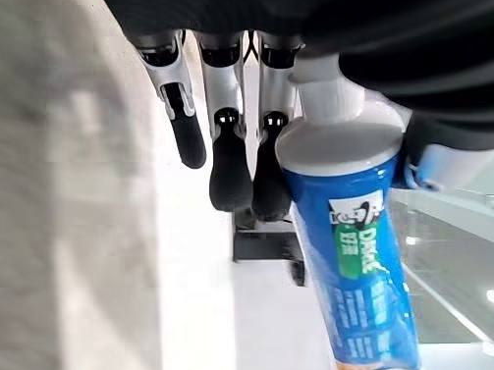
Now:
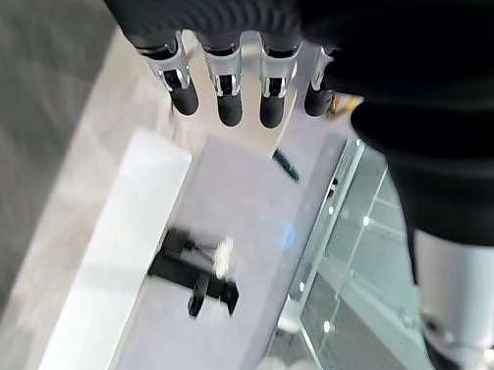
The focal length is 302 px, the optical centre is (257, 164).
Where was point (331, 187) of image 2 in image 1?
hidden
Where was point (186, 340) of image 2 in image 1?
[304, 317]
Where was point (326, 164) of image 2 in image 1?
hidden
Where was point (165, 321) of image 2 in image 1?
[276, 306]
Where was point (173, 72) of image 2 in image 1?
on the gripper
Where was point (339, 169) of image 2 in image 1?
hidden
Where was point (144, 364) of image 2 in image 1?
[273, 353]
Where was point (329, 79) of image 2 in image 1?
on the gripper
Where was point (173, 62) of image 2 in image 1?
on the gripper
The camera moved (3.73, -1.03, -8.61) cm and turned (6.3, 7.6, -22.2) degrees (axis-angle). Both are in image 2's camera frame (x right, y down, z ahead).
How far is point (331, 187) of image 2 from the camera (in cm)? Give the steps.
In image 1: hidden, so can't triangulate
Depth by eye ≈ 68.2 cm
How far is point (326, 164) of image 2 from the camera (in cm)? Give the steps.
In image 1: hidden, so can't triangulate
Depth by eye ≈ 68.3 cm
